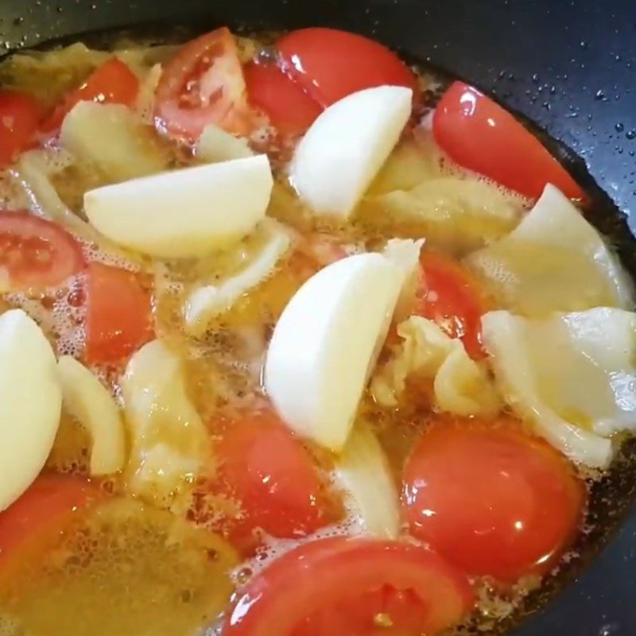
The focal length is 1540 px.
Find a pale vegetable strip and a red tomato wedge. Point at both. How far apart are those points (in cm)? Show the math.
Pale vegetable strip: at (369, 482), depth ≈ 46.3 cm
Red tomato wedge: at (491, 499), depth ≈ 45.3 cm
Gap in the image plane ≈ 3.6 cm
Depth gap = 46.3 - 45.3 = 1.0 cm
Straight-line distance = √(gap in the image plane² + depth gap²) = √(3.6² + 1.0²) = 3.7 cm
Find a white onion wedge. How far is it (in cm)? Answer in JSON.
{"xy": [330, 345], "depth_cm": 45.7}
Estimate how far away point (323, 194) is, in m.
0.53
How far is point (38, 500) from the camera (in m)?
0.45
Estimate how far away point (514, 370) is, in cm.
48.4
